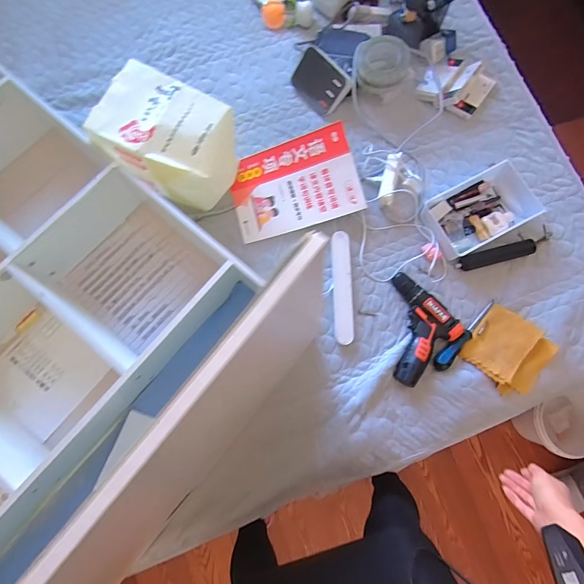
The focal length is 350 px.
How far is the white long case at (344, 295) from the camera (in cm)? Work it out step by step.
Endpoints: (339, 231), (345, 345)
Actual size ~ 25.5 cm
Size in pixels = sqrt((345 - 339)**2 + (345 - 231)**2) = 114 px
Distance from the camera = focal length * actual size / size in pixels = 350 * 25.5 / 114 = 78.3 cm
